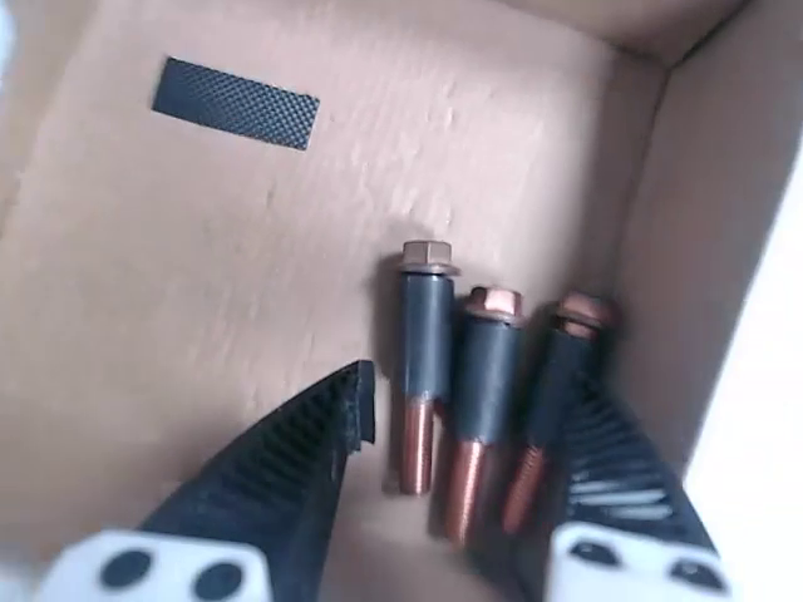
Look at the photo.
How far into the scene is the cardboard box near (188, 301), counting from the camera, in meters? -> Estimated at 0.172 m.
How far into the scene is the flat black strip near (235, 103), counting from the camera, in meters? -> Estimated at 0.175 m.
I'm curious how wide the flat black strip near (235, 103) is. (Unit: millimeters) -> That'd be about 17 mm.
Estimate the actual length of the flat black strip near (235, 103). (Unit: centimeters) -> About 4.9 cm.
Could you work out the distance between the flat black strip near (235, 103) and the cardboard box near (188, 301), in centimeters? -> Around 6.3 cm, point to point.
